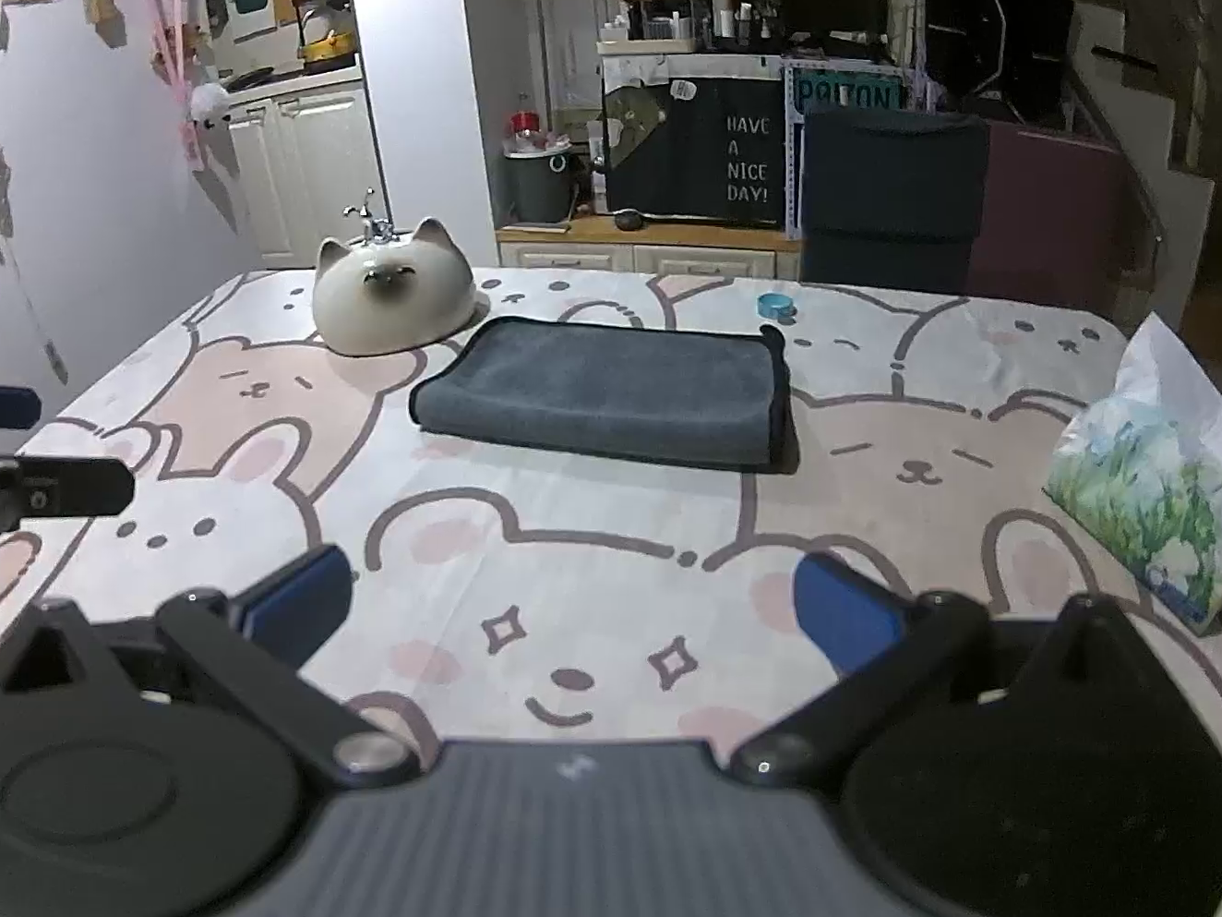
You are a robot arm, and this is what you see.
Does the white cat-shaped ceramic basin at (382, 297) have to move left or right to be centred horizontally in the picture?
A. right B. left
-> A
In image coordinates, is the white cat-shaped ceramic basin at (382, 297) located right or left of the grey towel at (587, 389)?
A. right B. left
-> B
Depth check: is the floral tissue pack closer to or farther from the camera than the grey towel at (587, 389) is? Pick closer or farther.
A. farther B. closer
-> B
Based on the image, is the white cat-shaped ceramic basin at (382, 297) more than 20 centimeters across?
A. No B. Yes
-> A
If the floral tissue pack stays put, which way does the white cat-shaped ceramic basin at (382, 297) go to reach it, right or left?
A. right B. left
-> A
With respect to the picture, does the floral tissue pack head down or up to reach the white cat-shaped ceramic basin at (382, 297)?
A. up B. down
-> A
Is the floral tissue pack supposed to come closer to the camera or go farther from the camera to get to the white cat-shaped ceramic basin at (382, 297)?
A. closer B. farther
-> B
